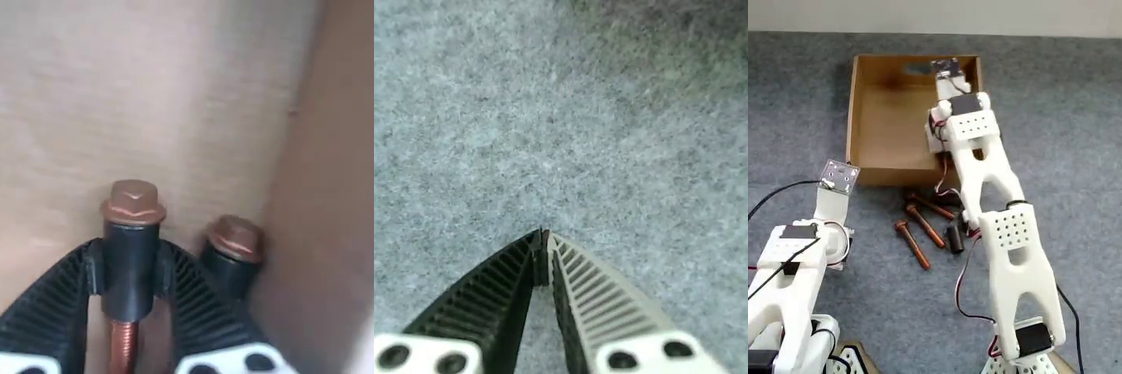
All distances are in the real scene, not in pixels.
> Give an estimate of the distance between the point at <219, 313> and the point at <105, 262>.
4.2 cm
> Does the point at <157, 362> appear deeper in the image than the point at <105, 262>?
Yes
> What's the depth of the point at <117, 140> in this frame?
12.7 cm
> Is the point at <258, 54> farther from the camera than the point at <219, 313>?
Yes
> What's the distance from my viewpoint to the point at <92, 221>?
13.1 cm
